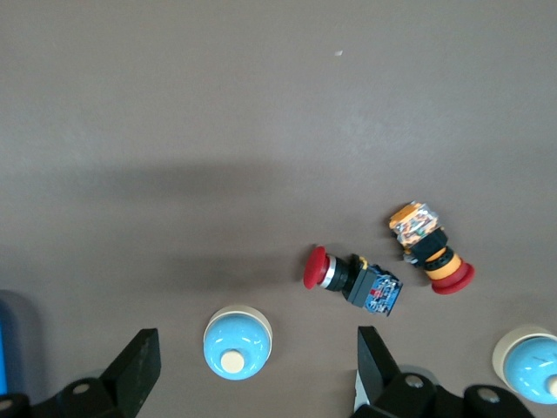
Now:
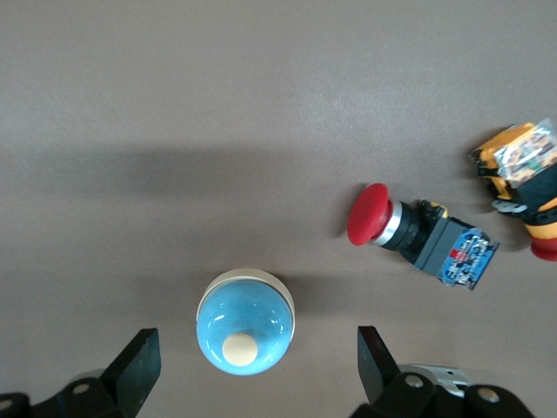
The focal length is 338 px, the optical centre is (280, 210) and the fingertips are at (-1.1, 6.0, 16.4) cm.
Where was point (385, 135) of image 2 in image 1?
[327, 210]
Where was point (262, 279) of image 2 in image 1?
[247, 312]
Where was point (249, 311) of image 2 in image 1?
[238, 335]
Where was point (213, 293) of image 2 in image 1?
[215, 323]
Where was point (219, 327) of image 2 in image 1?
[218, 347]
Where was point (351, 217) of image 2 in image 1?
[305, 268]
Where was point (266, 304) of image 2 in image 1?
[250, 330]
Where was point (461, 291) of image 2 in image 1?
[380, 317]
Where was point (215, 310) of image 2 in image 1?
[216, 335]
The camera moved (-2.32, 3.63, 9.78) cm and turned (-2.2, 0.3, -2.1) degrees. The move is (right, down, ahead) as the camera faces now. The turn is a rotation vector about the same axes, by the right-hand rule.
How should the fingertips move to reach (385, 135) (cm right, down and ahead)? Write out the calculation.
In image 1: (327, 210)
Lens distortion: small
Without the rotation = (327, 210) rotated by (2.2, -0.3, 2.1) degrees = (325, 199)
Parallax in y = 199 − 135 = 64 px
Pixels from centre = 199 − 210 = -11 px
Depth = (focal length × move down − pixels from centre × move ahead) / parallax = (338 × 3.63 − (-11) × 9.78) / 64 = (1226.94 − (-107.58)) / 64 = 1334.52 / 64 = 20.9 cm
Right of the camera = (x − centre x) × depth / focal length = (385 − 280) × 20.9 / 338 = 6.5 cm
Down from the camera = (y − centre y) × depth / focal length = (135 − 210) × 20.9 / 338 = -4.6 cm
Offset = (right, down, depth) − fingertips = (6.5, -4.6, 20.9) − (-1.1, 6.0, 16.4) = (7.6, -10.6, 4.5) cm
Between the fingers? no
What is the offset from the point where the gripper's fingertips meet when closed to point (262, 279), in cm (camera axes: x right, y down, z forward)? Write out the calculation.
In image 1: (247, 312)
Lens distortion: small
Without the rotation = (247, 312) rotated by (2.2, -0.3, 2.1) degrees = (242, 297)
Parallax in x = 242 − 262 = -20 px
Pixels from centre = 242 − 280 = -38 px
Depth = (focal length × move right − pixels from centre × move ahead) / parallax = (338 × (-2.32) − (-38) × 9.78) / (-20) = (-784.16 − (-371.64)) / (-20) = -412.52 / (-20) = 20.6 cm
Right of the camera = (x − centre x) × depth / focal length = (262 − 280) × 20.6 / 338 = -1.1 cm
Down from the camera = (y − centre y) × depth / focal length = (279 − 210) × 20.6 / 338 = 4.2 cm
Offset = (right, down, depth) − fingertips = (-1.1, 4.2, 20.6) − (-1.1, 6.0, 16.4) = (0.0, -1.8, 4.2) cm
Between the fingers? no
